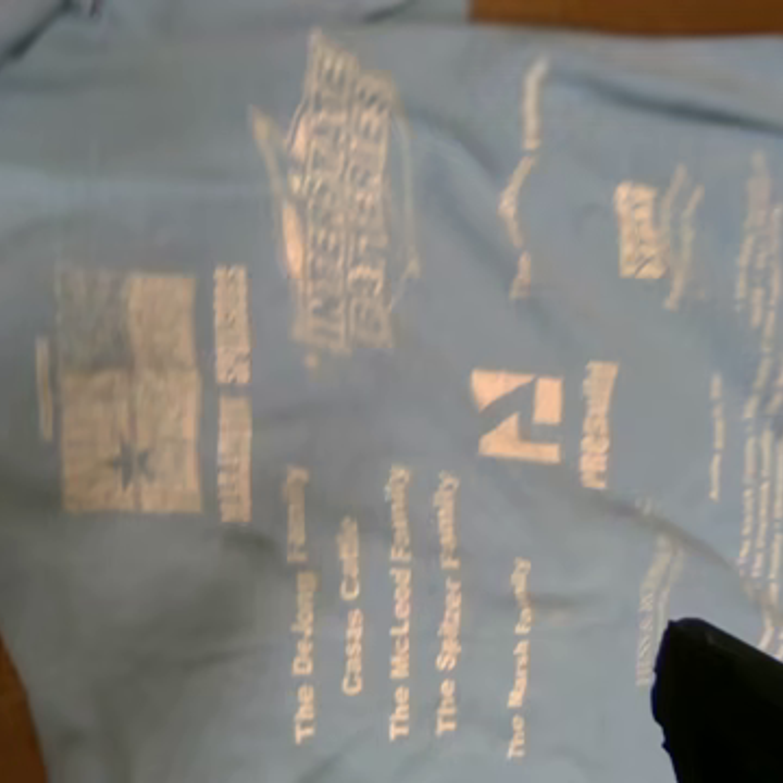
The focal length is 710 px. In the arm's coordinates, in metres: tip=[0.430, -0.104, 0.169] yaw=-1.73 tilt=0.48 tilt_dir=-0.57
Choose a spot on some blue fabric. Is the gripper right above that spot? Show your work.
Blue fabric: at (464, 336)
Where the gripper would land: (223, 469)
Offset right in the image ≈ 0.097 m
Offset up in the image ≈ 0.053 m
Image right, in the arm's axes = (cos(yaw), sin(yaw)) = (cos(-1.73), sin(-1.73)) = (-0.159, -0.987)
Image up, in the arm's axes = (-sin(yaw), cos(yaw)) = (0.987, -0.159)
Move = offset right × image right + offset up × image up = 0.097 × (-0.159, -0.987) + 0.053 × (0.987, -0.159) = (0.037, -0.104) m
Target = tip + move = (0.430, -0.104) + (0.037, -0.104) = (0.467, -0.208) m
Distance to move = √(0.037² + (-0.104)²) = 0.110 m
Lined up (within 0.02 m)? 0.110 ≥ 0.02, so no
